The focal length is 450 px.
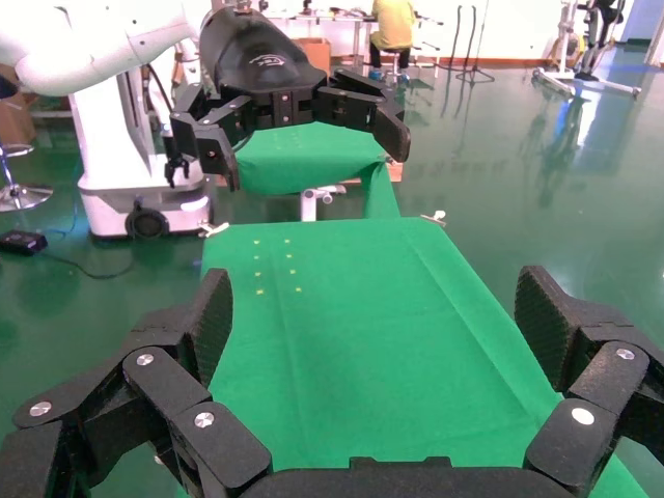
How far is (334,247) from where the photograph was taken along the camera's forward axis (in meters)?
1.019

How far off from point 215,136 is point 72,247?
207.7 cm

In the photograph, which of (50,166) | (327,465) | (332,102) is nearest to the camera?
(332,102)

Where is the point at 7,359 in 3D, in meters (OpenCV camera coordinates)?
(-1.045, 0.357, 1.477)

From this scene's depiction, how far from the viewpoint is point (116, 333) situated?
1.573m

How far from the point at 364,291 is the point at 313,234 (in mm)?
236

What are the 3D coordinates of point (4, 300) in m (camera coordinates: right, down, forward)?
(-1.228, 0.194, 1.723)

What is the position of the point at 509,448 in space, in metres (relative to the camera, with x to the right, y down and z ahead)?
(0.238, 0.267, 0.592)

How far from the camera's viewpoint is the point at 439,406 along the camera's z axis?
0.654 meters

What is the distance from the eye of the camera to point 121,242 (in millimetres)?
2055

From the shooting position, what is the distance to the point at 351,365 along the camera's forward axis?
28.46 inches

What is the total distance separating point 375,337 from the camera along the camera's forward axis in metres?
0.776

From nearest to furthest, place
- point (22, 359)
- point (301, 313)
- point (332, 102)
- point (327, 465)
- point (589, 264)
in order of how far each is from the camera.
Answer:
1. point (332, 102)
2. point (327, 465)
3. point (301, 313)
4. point (22, 359)
5. point (589, 264)

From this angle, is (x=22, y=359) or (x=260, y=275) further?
(x=22, y=359)

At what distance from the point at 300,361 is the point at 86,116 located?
1618mm

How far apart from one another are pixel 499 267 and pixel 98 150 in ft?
5.933

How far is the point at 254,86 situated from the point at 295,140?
1344 millimetres

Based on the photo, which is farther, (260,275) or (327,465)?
(260,275)

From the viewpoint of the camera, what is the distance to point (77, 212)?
230.0 centimetres

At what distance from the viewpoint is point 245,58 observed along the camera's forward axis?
1.016ft

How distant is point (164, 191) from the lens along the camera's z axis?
2.044m

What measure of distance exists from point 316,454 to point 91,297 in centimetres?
144.7

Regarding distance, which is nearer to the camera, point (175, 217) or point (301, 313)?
point (301, 313)
